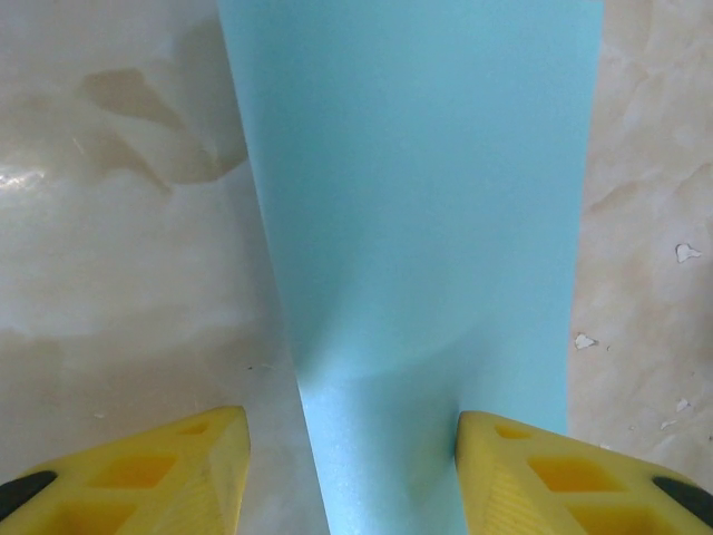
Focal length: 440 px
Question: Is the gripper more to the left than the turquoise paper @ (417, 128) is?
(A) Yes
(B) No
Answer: A

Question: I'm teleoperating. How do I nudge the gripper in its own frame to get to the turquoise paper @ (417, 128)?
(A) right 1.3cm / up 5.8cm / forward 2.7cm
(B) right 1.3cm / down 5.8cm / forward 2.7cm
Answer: A

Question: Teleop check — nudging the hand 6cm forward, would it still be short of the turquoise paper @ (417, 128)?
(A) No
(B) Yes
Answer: A

